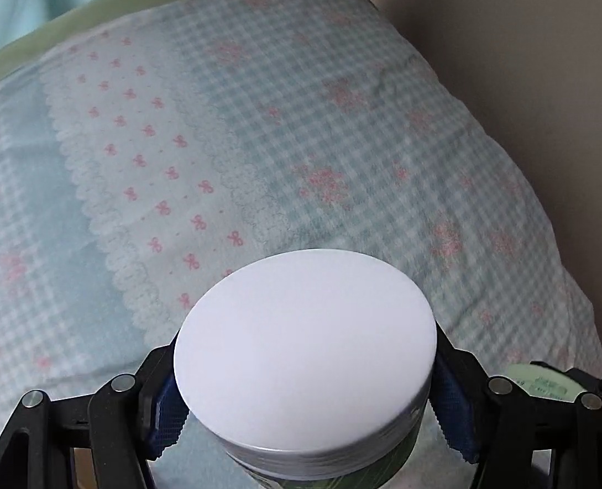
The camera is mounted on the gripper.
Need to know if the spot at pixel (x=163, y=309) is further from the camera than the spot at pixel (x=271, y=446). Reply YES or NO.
YES
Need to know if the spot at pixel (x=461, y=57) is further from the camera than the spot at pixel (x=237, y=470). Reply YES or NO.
YES
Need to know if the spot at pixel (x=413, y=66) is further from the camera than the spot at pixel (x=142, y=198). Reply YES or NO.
YES
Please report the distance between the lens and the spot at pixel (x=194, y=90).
~35.1 centimeters
